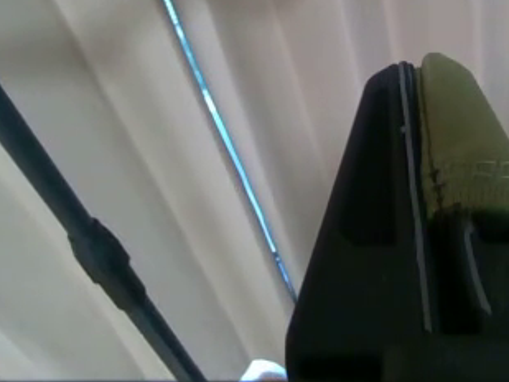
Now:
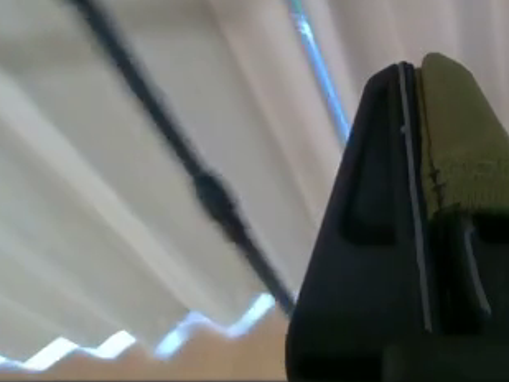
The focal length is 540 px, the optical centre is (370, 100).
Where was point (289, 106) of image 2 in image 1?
[179, 158]
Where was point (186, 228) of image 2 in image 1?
[59, 323]
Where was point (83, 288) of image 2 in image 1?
out of view
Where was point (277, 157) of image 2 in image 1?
[168, 222]
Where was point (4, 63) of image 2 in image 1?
out of view
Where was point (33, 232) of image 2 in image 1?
out of view
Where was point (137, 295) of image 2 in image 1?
out of view
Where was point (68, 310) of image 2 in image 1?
out of view
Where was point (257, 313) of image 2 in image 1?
out of view
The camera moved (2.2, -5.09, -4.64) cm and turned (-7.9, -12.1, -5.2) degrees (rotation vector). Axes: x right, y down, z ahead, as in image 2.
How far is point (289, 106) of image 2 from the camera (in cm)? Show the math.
Match in image 1: (179, 158)
Lens distortion: small
With the camera's turn undone = (179, 158) rotated by (7.9, 12.1, 5.2) degrees = (300, 71)
Parallax in y = 71 - 106 = -35 px
Pixels from centre = 71 - 100 = -29 px
Depth = (focal length * move down - pixels from centre * move ahead) / parallax = (540 * (-5.09) - (-29) * (-4.64)) / (-35) = (-2748.6 - 134.56) / (-35) = -2883.16 / (-35) = 82.4 cm
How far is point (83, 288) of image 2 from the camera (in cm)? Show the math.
Match in image 1: out of view, so can't triangulate
Estimated depth ≈ 108.0 cm
